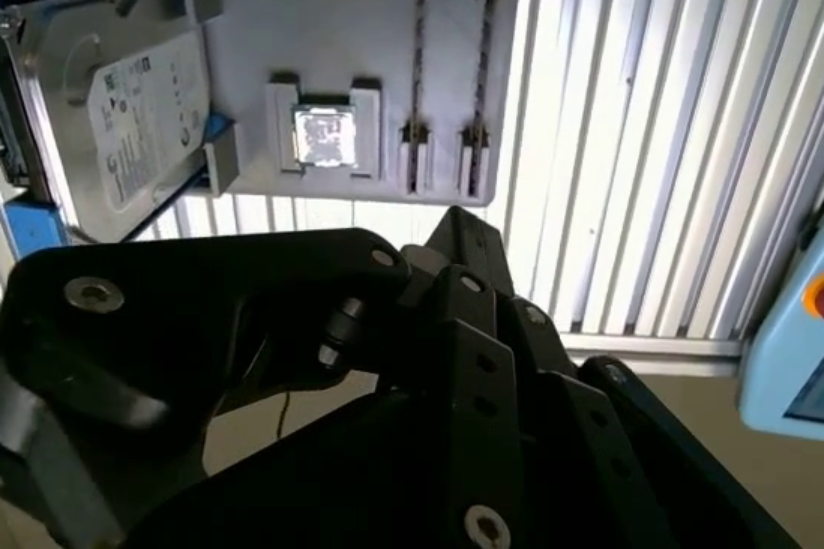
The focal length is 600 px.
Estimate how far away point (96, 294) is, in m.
0.07
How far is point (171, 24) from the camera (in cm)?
28.9
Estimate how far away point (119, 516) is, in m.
0.06
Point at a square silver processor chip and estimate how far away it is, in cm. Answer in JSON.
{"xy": [324, 131], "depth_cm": 34.5}
